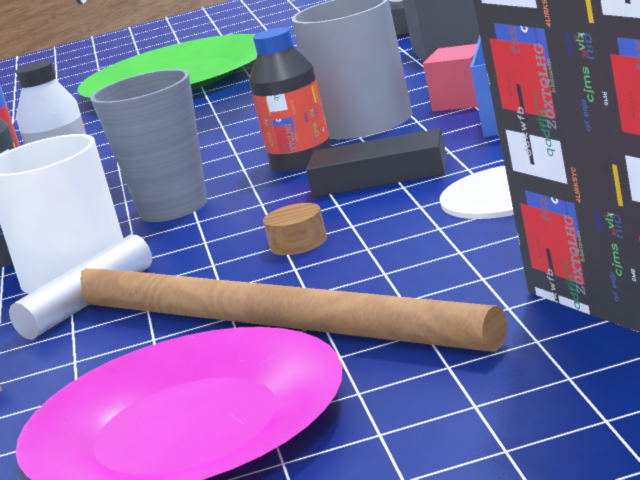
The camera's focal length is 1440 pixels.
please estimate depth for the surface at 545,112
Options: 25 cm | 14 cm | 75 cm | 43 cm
75 cm
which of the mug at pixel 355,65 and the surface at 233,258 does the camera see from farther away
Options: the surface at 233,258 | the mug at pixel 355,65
the mug at pixel 355,65
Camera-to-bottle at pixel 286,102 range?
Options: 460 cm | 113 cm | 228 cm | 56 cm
113 cm
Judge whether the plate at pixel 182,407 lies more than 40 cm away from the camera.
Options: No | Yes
Yes
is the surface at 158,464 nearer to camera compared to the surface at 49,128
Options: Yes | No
Yes
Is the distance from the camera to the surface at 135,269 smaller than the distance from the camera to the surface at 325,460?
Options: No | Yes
No
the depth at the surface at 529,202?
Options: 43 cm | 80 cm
80 cm
